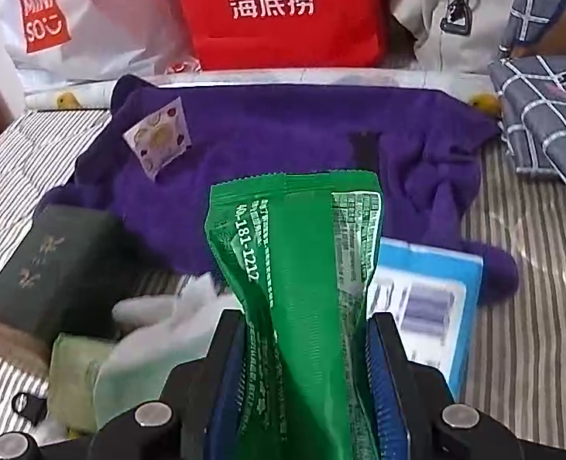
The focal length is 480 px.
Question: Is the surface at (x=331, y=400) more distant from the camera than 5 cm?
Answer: yep

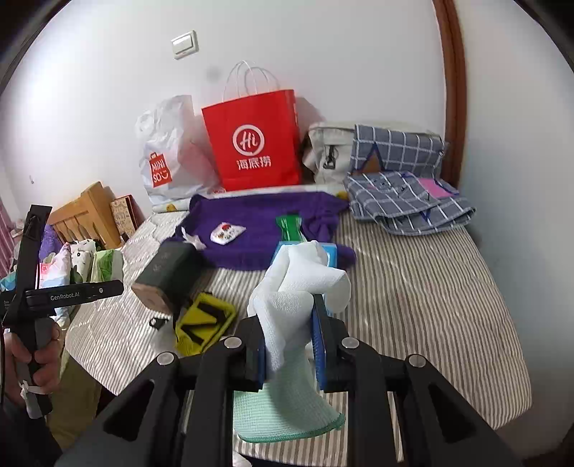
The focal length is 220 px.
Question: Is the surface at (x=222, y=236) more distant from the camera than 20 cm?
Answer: yep

